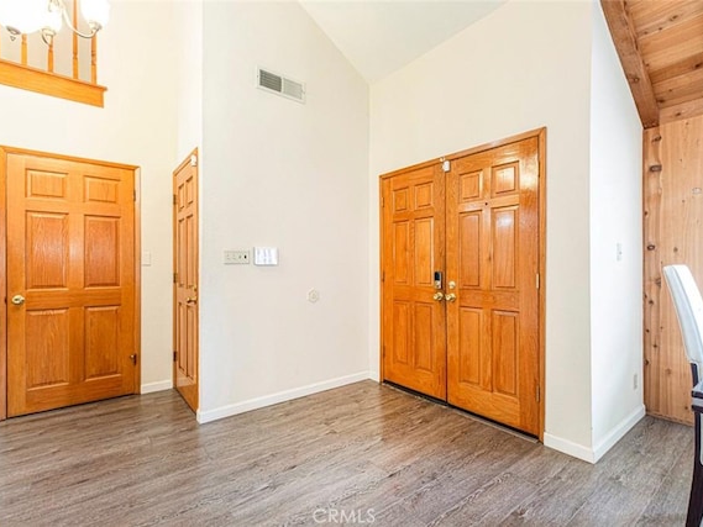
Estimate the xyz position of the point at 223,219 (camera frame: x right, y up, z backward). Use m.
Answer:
(-1.01, 0.35, -2.96)

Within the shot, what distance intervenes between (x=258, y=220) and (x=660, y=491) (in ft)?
10.3

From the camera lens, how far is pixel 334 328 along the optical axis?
11.8ft

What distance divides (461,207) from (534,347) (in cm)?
118

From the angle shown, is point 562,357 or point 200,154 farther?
point 200,154

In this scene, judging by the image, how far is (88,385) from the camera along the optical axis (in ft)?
10.9

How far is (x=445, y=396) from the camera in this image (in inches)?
121

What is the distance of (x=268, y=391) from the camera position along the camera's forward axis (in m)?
3.19

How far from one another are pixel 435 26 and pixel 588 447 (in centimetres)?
326

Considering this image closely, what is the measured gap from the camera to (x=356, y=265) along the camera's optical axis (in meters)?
3.77

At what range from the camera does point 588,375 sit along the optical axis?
220 cm

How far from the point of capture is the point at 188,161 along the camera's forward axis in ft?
10.4

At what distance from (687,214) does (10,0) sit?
4289 mm

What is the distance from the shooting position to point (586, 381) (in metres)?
2.21

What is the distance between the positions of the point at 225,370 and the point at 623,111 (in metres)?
3.54

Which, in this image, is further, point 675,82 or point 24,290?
point 24,290

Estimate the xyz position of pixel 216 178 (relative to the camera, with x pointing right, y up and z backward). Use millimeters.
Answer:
(-1055, 672, -2941)

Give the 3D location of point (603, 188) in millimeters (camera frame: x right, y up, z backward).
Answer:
(1632, 488, -2315)

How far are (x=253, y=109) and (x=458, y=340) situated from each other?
2.57 meters

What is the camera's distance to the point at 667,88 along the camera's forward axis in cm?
262

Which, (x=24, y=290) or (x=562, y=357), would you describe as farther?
(x=24, y=290)
